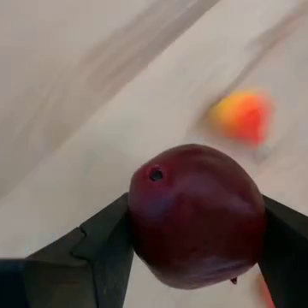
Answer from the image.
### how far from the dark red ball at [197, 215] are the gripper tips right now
The gap between the jaw tips and the dark red ball at [197, 215] is about 3.1 centimeters.

